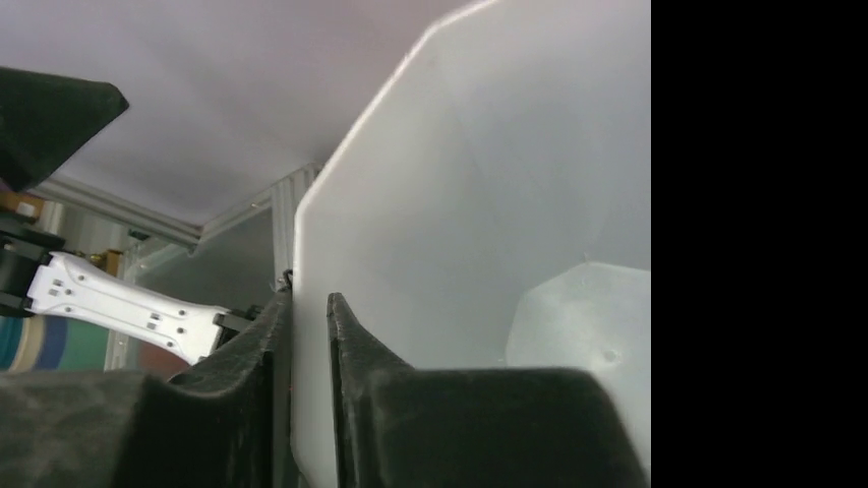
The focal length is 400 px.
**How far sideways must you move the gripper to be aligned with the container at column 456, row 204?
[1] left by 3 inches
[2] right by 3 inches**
[2] right by 3 inches

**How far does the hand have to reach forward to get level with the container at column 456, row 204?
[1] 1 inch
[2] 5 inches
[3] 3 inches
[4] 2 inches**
[3] 3 inches

